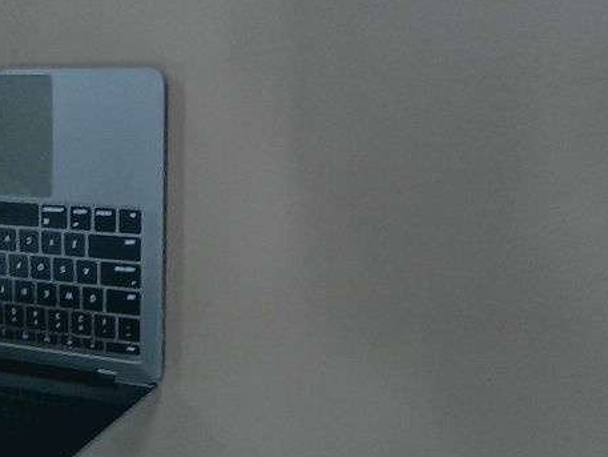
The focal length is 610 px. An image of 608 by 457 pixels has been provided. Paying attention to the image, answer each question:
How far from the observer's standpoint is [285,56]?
1.257 feet

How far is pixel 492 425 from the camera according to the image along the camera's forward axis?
1.189 feet

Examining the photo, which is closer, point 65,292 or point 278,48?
point 278,48

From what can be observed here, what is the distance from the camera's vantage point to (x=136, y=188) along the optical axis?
41.3 cm

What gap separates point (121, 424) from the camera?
0.44 metres

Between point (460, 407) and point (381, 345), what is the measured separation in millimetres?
59

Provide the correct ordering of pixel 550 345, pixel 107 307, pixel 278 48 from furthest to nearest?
pixel 107 307 → pixel 278 48 → pixel 550 345

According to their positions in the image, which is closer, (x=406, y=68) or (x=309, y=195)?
(x=406, y=68)

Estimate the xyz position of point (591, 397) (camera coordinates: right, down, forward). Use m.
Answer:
(0.162, 0.095, 0.345)

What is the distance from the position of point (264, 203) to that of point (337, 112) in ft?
0.24

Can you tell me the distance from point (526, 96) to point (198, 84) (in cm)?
20.2

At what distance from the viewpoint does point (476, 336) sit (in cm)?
36.1

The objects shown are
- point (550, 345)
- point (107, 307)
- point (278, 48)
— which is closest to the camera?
point (550, 345)

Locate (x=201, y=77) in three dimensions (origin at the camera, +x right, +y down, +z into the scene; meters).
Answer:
(-0.067, -0.098, 0.401)

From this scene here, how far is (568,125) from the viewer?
1.110 ft

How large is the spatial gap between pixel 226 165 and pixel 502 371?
21.1 cm

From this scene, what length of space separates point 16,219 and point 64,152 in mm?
63

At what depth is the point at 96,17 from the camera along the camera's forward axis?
0.42 meters

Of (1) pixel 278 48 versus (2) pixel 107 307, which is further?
(2) pixel 107 307

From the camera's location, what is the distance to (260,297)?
1.313 feet

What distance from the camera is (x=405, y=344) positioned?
374 mm

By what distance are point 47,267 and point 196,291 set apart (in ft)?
0.37

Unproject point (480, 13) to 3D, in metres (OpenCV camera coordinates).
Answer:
(0.100, -0.121, 0.347)
